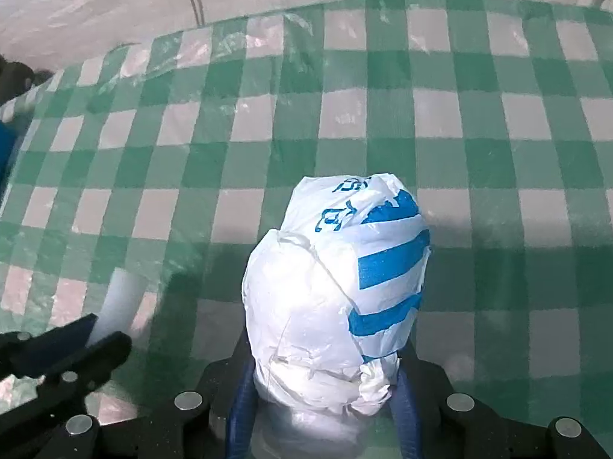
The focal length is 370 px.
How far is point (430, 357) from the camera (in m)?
0.17
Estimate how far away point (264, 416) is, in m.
0.10
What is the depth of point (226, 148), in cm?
23.4
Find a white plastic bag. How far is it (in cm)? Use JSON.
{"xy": [330, 285], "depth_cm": 8.4}
